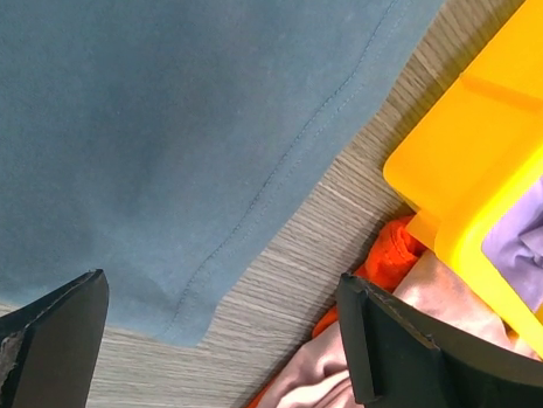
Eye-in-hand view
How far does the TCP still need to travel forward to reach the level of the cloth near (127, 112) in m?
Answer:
0.041m.
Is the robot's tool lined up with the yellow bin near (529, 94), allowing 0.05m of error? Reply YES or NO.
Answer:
NO.
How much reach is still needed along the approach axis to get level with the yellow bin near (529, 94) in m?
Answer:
0.062m.
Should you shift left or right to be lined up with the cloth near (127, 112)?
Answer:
Left.
